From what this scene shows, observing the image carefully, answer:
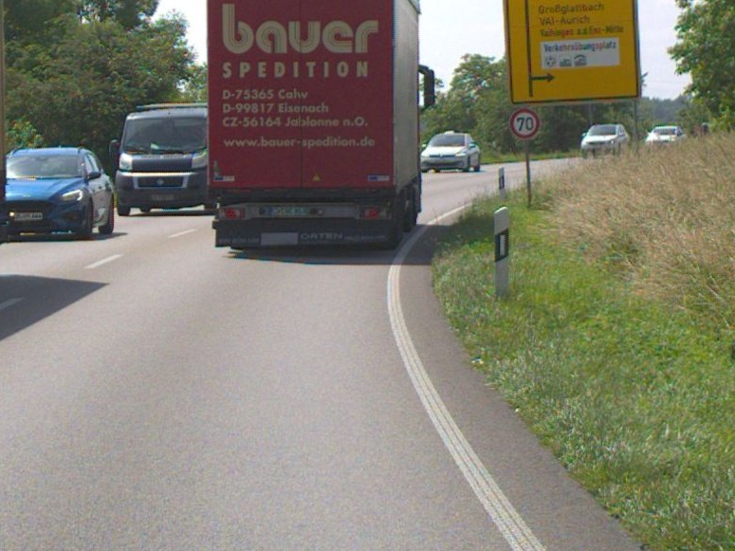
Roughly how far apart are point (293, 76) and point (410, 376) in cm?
2148

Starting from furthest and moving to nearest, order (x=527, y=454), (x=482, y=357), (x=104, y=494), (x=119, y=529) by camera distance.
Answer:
(x=482, y=357), (x=527, y=454), (x=104, y=494), (x=119, y=529)

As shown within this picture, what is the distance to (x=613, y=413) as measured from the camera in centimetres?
1729

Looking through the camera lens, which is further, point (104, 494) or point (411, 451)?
point (411, 451)

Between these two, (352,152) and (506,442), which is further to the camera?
(352,152)

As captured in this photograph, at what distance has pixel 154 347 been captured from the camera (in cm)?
2457

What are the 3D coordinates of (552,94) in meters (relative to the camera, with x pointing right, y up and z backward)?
(3.51, 3.41, -61.78)

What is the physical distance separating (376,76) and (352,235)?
2.12m

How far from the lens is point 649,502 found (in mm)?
13985

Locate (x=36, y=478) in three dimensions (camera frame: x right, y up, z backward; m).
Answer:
(-1.53, -0.93, -14.96)

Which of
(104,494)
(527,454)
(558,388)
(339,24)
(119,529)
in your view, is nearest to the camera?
(119,529)

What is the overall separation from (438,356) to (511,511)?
398 inches

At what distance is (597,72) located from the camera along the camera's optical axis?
202 feet

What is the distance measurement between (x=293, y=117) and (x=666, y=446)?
91.6 ft

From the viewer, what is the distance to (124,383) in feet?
68.5

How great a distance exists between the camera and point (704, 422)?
1683 cm

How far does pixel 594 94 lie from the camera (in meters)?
61.7

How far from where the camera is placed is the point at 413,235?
1792 inches

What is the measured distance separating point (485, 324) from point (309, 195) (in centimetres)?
1958

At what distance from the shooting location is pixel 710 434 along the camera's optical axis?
50.9 ft

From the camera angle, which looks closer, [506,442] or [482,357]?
[506,442]

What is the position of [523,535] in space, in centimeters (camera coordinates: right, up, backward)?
(62, -102, -1296)

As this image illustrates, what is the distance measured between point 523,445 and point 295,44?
26471mm
